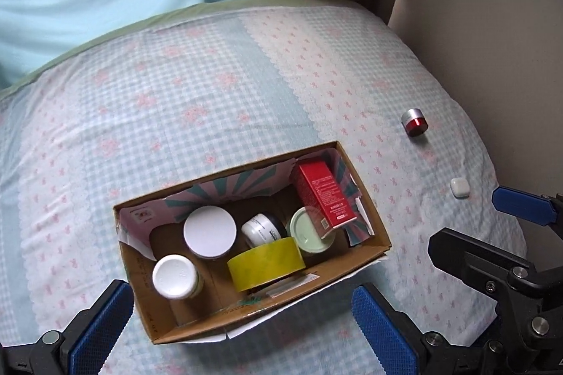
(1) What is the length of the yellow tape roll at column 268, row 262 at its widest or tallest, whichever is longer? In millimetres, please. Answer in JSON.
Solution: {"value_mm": 90}
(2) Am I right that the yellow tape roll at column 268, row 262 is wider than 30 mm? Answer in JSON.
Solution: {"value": true}
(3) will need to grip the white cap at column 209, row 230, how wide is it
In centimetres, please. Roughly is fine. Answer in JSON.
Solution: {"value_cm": 7}
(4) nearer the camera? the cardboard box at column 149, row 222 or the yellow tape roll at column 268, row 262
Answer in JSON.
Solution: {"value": "yellow tape roll"}
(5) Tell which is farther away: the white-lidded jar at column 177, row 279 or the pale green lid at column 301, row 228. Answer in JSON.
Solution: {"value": "pale green lid"}
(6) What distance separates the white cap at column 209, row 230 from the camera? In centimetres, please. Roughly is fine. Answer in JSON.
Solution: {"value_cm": 34}
